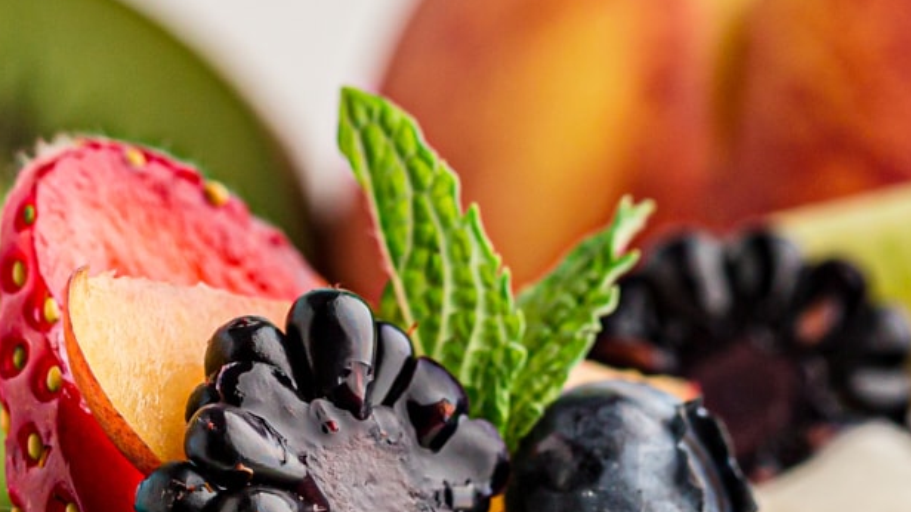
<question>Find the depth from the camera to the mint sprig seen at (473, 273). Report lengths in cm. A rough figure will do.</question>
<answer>~18 cm.</answer>
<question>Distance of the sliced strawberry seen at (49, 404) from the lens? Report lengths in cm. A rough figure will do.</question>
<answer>~17 cm.</answer>
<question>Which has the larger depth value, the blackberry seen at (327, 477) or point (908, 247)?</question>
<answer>Point (908, 247).</answer>
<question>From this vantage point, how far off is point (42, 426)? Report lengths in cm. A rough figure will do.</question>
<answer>~17 cm.</answer>
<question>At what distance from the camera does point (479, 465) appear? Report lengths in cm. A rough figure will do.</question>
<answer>~17 cm.</answer>
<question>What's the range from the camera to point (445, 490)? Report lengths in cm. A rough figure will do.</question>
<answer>~17 cm.</answer>
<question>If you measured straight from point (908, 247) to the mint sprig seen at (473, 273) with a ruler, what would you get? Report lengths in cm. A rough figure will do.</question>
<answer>~7 cm.</answer>
